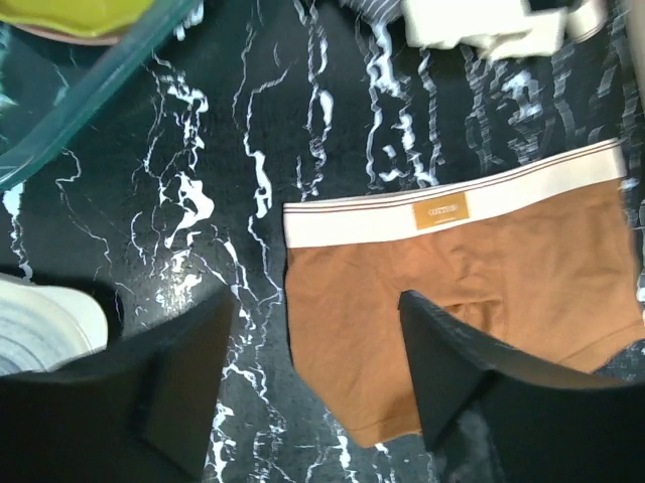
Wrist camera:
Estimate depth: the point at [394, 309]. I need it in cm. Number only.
33.3
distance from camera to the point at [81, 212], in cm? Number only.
28.9
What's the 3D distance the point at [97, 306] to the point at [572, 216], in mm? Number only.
409
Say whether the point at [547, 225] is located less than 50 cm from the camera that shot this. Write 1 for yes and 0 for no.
1
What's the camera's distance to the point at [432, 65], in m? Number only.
0.339
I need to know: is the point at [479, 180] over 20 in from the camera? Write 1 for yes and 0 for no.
0
